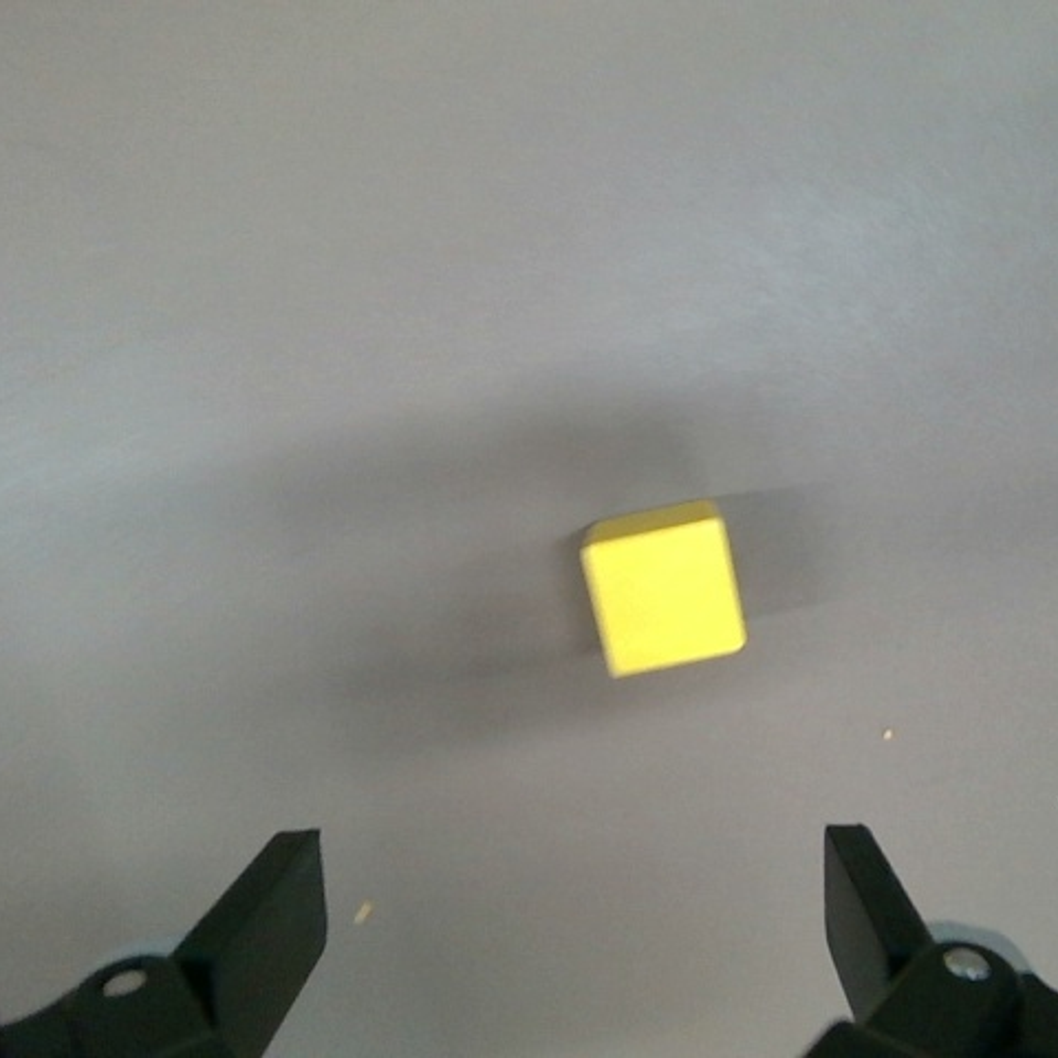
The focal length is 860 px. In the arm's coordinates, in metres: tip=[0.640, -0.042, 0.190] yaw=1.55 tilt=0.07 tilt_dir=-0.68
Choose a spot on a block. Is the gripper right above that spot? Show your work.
Block: at (662, 587)
Going straight down, the gripper lands at: (615, 629)
Gap right in the image ≈ 0.017 m
Gap up in the image ≈ 0.015 m
Image right, in the arm's axes = (cos(yaw), sin(yaw)) = (cos(1.55), sin(1.55)) = (0.021, 1.000)
Image up, in the arm's axes = (-sin(yaw), cos(yaw)) = (-1.000, 0.021)
Move = gap right × image right + gap up × image up = 0.017 × (0.021, 1.000) + 0.015 × (-1.000, 0.021) = (-0.015, 0.017) m
New position = tip + move = (0.640, -0.042) + (-0.015, 0.017) = (0.625, -0.025) m
Distance to move = √((-0.015)² + 0.017²) = 0.023 m
Lined up (within 0.02 m)? 0.023 ≥ 0.02, so no
